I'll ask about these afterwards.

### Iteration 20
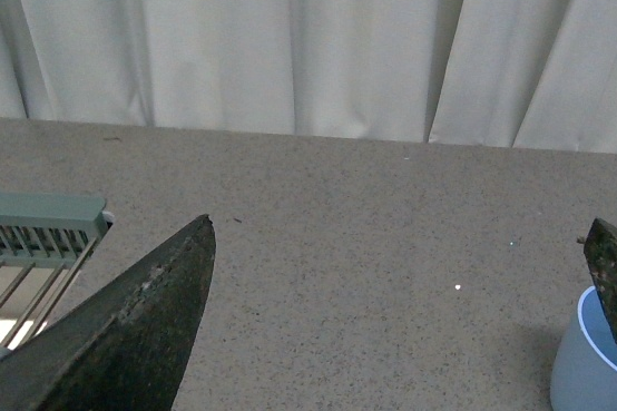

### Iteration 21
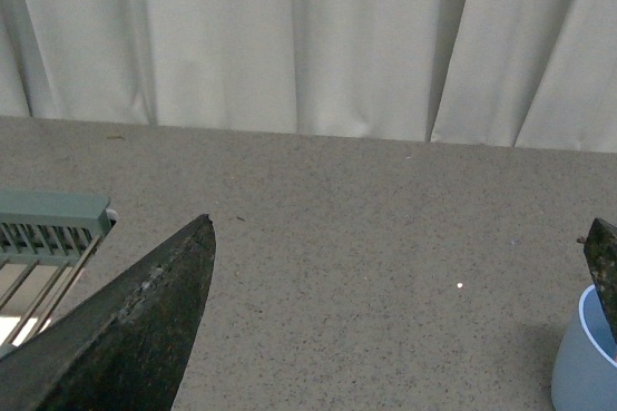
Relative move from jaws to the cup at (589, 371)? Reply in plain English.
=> The move is 0.143 m to the right, 0.198 m down and 0.098 m forward.
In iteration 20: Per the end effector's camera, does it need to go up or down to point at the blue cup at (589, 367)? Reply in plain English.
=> Down, as the camera sees it.
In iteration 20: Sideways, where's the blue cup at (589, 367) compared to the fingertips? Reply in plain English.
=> About 0.141 m to the right.
